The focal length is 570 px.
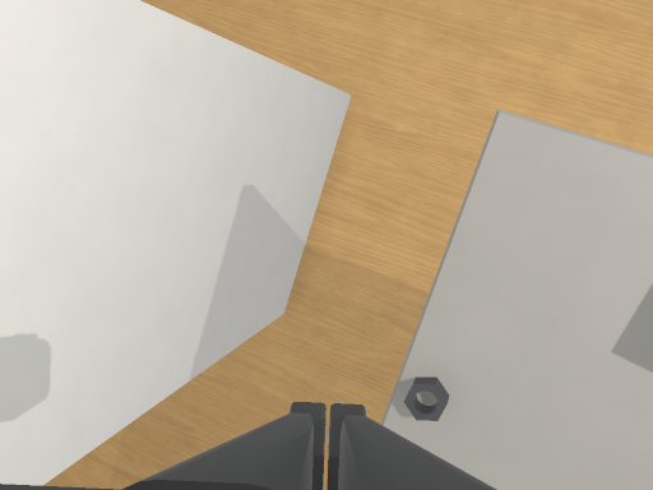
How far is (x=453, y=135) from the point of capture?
1252mm

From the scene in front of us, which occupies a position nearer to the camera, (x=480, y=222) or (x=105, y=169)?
(x=480, y=222)

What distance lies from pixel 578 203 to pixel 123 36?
42.4cm

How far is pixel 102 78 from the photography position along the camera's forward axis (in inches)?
20.65

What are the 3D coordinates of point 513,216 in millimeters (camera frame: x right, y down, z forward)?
(120, -18, 364)

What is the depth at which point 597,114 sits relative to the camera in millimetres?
1164

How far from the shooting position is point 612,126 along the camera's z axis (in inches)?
45.65

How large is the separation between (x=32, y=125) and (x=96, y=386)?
1.201 ft

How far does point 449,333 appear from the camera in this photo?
0.386 meters

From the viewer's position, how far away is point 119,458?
5.398ft

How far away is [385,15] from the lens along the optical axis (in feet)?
4.125

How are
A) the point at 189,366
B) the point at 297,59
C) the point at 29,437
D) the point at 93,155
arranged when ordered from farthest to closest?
the point at 297,59
the point at 189,366
the point at 29,437
the point at 93,155

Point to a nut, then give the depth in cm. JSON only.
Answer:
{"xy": [421, 408], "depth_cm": 39.1}

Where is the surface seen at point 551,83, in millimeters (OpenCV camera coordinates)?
(468, -335, 1181)

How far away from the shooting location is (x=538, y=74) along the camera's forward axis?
3.889ft

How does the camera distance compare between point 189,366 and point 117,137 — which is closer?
point 117,137

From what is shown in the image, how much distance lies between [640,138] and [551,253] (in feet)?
3.133

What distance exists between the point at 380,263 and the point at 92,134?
88.7 cm
